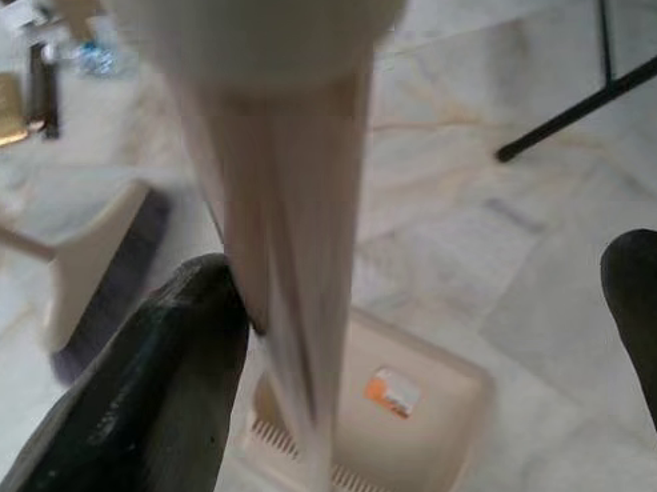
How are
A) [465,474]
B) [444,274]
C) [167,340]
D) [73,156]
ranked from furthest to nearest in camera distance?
1. [73,156]
2. [444,274]
3. [465,474]
4. [167,340]

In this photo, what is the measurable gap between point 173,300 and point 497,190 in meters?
0.763

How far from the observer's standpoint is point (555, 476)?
603mm

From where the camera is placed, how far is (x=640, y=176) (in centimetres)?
79.2

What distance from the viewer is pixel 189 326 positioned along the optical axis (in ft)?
0.232

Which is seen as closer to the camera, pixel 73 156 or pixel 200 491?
pixel 200 491

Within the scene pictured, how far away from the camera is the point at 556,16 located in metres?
0.915

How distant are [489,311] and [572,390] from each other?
136 millimetres

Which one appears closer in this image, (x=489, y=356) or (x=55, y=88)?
(x=489, y=356)

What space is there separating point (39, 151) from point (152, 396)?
89.5 centimetres

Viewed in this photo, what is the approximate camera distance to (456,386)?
651mm

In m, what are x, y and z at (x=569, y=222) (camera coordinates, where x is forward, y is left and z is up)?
(0.760, -0.346, 0.034)

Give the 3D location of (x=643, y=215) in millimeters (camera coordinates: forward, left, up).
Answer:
(765, -457, 45)

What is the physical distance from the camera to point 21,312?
729 mm

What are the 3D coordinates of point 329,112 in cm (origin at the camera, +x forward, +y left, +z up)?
(6.1, 0.0, 1.5)

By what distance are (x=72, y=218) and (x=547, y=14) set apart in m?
0.831

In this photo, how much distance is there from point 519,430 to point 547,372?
8.1cm

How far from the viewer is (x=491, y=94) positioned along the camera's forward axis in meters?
0.850

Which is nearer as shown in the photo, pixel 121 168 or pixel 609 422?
pixel 609 422

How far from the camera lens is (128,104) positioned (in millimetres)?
871

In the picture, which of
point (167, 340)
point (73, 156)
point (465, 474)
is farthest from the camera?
point (73, 156)

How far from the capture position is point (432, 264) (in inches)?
28.75

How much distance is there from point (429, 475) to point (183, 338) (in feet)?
2.000
